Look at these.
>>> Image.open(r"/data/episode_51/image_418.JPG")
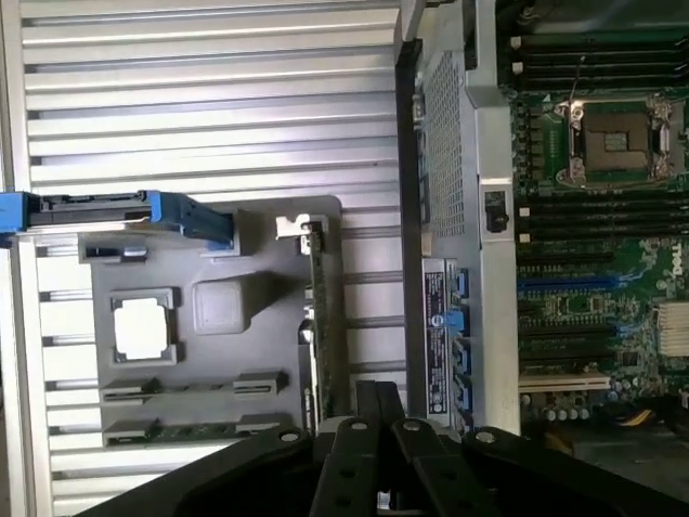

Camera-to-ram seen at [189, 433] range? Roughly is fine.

36cm.

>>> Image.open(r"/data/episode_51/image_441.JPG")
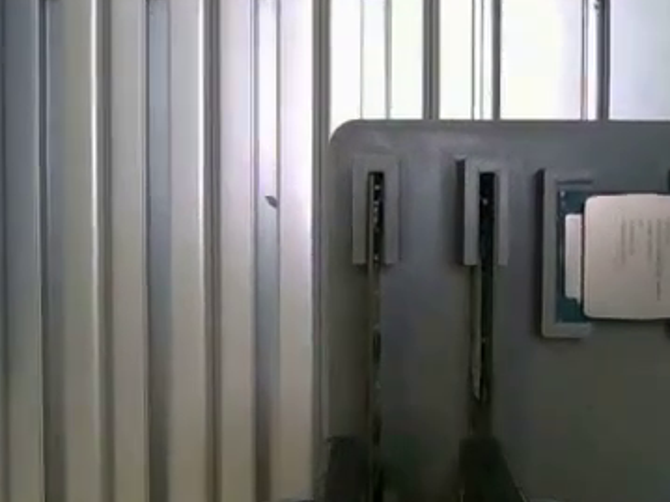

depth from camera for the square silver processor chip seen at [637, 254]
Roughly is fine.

I'd say 24cm.

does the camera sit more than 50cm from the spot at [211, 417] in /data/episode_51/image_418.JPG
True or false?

false

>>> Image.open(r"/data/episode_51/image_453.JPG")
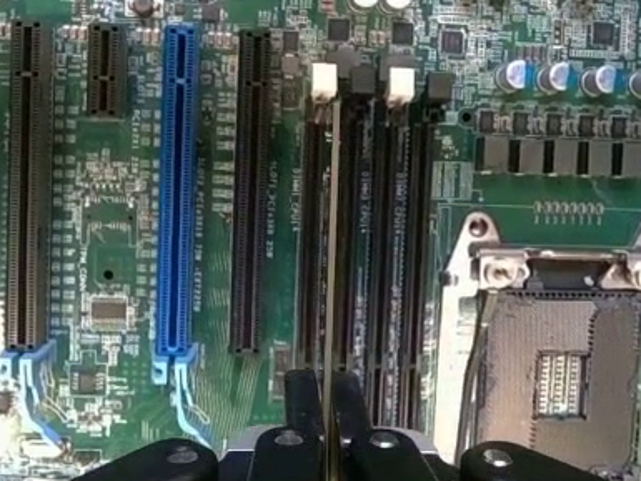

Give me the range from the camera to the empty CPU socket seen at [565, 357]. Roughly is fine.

21cm.

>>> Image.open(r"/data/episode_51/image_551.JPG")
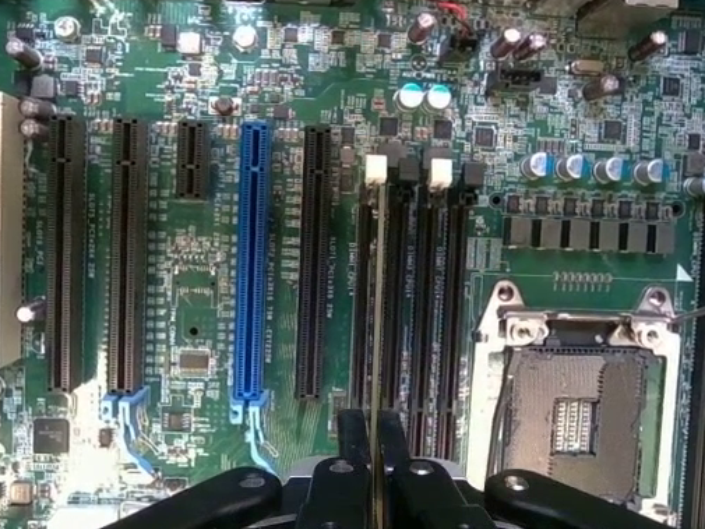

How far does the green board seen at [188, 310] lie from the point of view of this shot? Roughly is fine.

About 19cm.

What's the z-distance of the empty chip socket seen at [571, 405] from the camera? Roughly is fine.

Close to 20cm.

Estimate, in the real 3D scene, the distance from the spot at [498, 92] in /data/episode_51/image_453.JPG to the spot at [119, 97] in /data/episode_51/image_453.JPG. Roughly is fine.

Roughly 11cm in a straight line.

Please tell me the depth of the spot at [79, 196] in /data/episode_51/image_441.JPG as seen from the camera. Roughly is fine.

28cm.

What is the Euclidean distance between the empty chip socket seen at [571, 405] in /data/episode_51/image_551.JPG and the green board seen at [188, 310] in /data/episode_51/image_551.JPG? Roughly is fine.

Looks like 14cm.

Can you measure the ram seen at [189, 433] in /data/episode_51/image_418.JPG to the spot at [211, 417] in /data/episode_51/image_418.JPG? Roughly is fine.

Just about 2cm.

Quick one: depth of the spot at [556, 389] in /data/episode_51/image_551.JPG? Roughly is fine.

It's 20cm away.

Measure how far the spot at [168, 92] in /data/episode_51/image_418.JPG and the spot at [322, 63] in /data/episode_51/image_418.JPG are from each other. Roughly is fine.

Straight line: 14cm.

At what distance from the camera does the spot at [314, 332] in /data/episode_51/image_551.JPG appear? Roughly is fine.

Close to 19cm.

